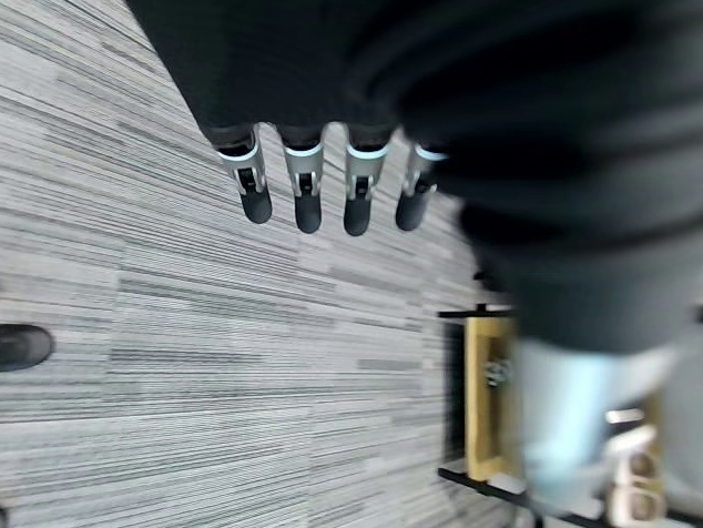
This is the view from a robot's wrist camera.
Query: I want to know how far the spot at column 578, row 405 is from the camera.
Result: 12.4 centimeters
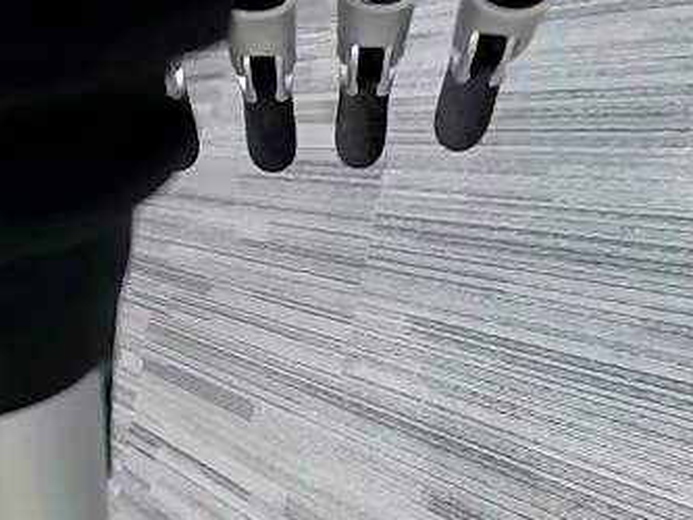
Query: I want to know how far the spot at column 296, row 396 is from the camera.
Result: 88.1 centimeters
